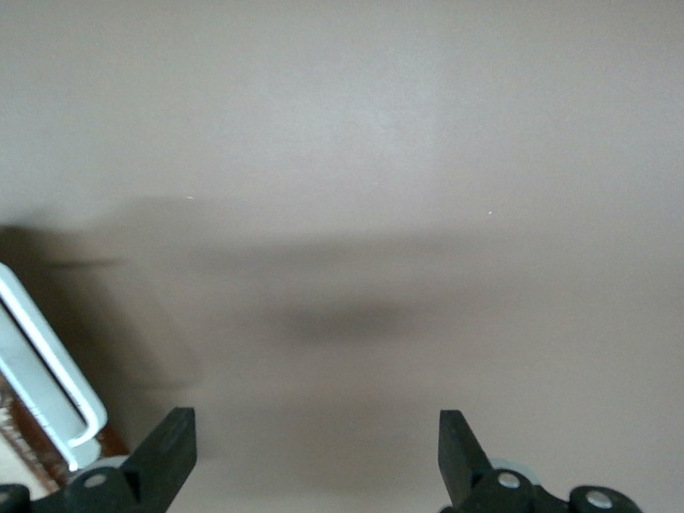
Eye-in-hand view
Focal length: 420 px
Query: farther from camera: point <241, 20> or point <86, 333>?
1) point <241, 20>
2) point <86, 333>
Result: 2
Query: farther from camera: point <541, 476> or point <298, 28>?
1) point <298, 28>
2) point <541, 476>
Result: 2
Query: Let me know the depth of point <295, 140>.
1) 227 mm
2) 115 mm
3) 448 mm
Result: 3
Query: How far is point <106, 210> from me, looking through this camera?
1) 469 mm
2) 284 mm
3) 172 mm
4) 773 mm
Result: 1
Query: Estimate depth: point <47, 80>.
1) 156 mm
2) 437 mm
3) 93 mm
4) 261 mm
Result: 2
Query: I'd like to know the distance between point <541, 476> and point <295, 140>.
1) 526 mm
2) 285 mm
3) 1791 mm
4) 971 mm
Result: 1
